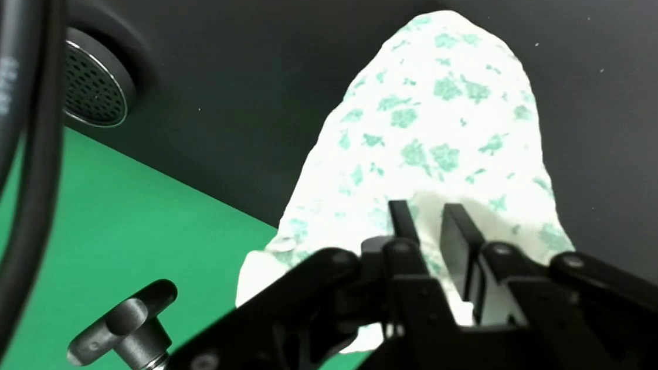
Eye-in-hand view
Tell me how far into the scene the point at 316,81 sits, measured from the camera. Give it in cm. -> 34.2 cm
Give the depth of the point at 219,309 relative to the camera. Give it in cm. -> 49.5 cm
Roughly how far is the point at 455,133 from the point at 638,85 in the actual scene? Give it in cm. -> 17.6 cm
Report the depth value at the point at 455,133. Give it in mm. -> 184 mm
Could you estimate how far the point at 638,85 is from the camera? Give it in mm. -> 271 mm
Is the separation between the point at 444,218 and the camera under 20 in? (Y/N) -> Y
